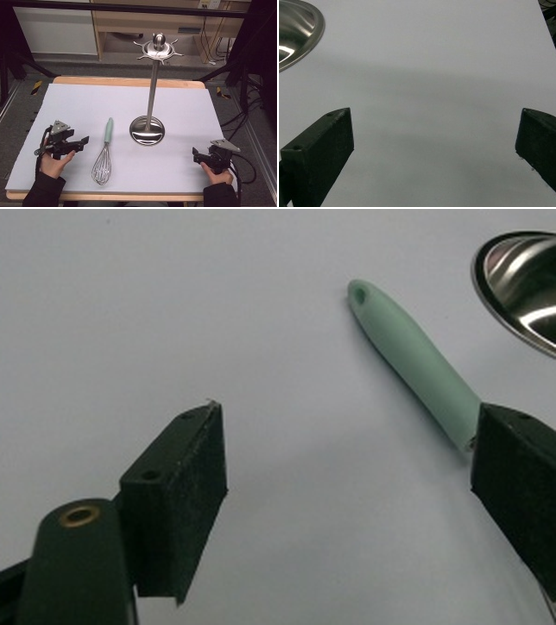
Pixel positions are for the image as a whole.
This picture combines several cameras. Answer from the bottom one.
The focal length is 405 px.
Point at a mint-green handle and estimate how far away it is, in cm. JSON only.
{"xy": [415, 367], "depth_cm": 20.5}
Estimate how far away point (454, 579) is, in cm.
16.4
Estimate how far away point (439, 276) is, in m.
0.28
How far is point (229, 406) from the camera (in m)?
0.20
